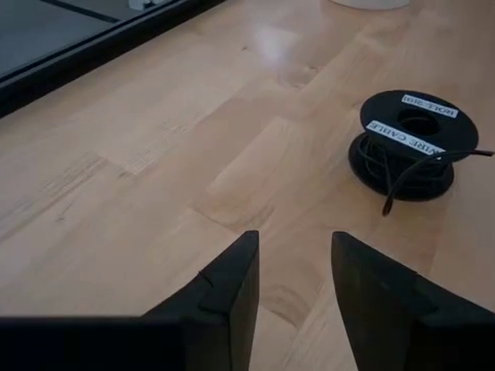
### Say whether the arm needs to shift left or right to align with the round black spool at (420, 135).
Right!

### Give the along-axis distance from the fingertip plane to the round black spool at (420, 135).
9 cm forward.

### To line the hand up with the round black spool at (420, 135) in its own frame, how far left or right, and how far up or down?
8 cm right and 2 cm up.

